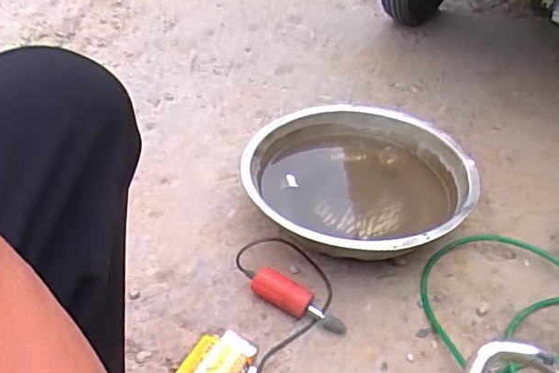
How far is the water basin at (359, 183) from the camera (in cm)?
96.3
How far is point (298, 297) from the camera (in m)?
0.802
